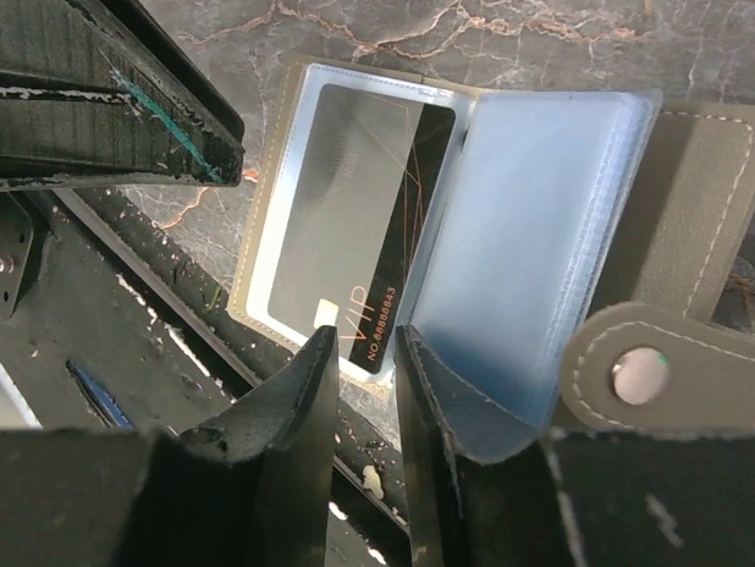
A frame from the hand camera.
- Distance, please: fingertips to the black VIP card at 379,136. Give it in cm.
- around 6.3 cm
